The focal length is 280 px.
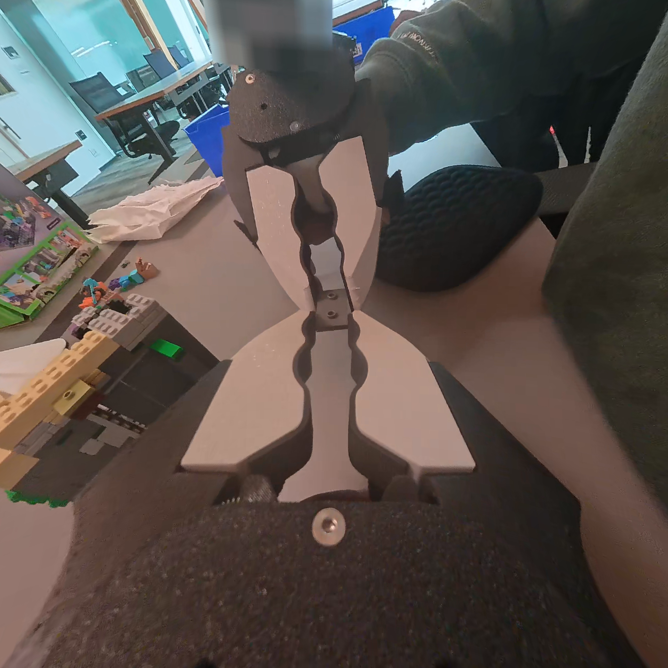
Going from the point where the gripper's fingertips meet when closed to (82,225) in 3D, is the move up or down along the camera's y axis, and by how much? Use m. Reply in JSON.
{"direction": "up", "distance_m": 0.745}

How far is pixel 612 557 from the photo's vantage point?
0.120 m

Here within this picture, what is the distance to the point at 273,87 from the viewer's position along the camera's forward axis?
0.154 metres

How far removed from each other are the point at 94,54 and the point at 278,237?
21.387 feet

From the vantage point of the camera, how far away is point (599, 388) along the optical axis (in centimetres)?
15.1

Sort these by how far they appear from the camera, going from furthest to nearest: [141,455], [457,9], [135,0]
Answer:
[135,0], [457,9], [141,455]

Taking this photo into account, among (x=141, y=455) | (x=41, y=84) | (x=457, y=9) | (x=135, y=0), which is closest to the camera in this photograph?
(x=141, y=455)

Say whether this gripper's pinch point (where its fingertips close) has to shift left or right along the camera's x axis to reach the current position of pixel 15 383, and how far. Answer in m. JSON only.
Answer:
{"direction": "left", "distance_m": 0.362}

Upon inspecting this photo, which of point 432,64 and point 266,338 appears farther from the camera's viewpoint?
point 432,64

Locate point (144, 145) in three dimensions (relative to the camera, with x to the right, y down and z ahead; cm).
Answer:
(-189.0, -187.6, 279.1)

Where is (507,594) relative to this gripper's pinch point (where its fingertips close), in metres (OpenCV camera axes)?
(0.027, 0.048, -0.102)

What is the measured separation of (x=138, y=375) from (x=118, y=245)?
0.472 meters

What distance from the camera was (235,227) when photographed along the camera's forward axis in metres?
0.424

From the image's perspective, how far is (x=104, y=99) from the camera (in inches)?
108.51

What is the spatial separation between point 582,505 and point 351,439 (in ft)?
0.451

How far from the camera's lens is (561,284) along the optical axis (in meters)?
0.180

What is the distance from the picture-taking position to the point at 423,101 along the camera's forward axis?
0.749 ft

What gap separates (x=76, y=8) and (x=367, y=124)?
6.662 meters

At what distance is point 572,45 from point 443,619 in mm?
363

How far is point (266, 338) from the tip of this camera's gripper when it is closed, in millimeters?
47

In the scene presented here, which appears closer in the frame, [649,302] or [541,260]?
[649,302]

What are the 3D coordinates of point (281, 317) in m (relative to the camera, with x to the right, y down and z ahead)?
(-0.051, -0.016, 0.272)

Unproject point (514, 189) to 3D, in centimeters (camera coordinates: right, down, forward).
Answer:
(16.7, -13.4, 26.0)

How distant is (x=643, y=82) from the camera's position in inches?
5.13

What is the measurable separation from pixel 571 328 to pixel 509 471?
15.4cm

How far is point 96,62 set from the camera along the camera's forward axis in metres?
4.065

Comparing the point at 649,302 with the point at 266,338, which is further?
the point at 649,302
